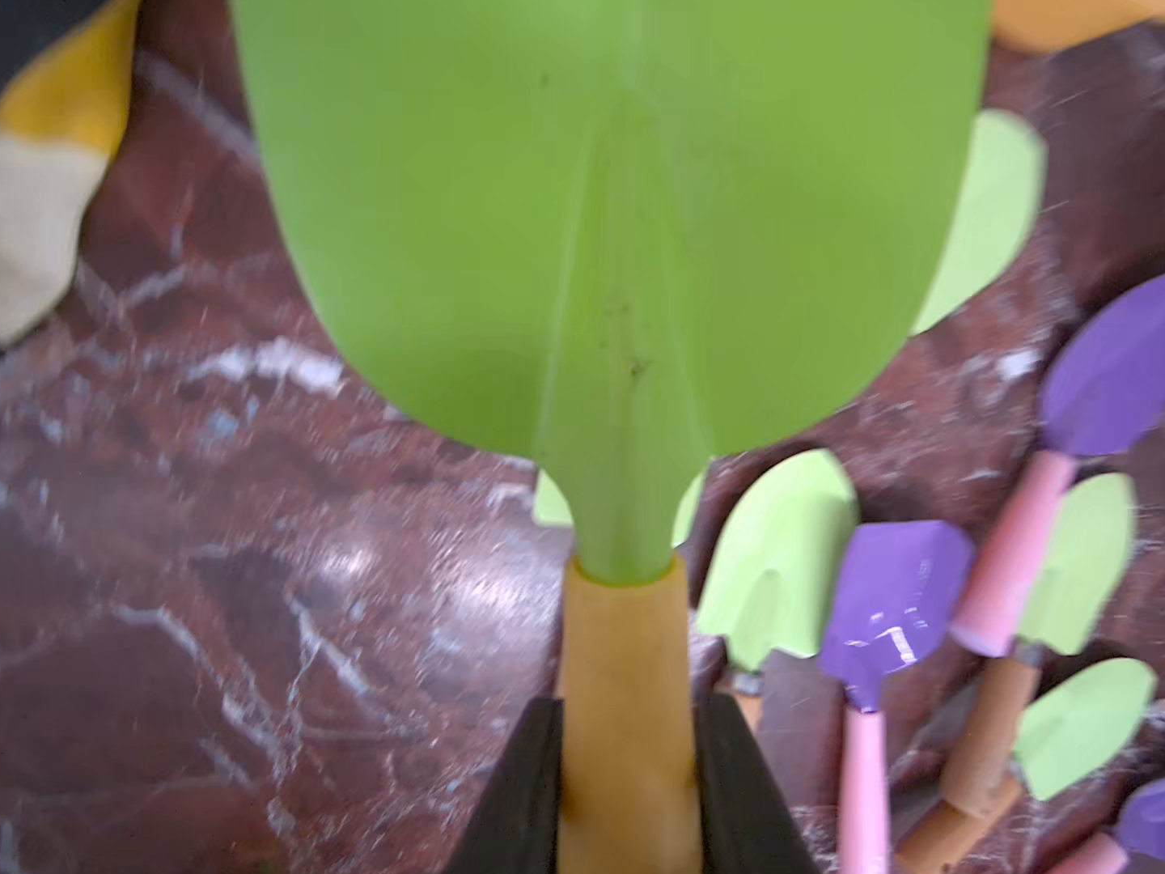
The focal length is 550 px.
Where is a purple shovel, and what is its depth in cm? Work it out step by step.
Position in the image: (907, 562)
Opposite edges: (838, 844), (915, 522)
Apparent size = √((915 - 838)² + (844 - 522)²) = 331 px
True size ≈ 16.9 cm
Distance from the camera = focal length × true size / apparent size = 550 × 16.9 / 331 = 28.1 cm
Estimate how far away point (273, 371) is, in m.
0.21
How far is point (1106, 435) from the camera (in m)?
0.29
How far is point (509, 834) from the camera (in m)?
0.06
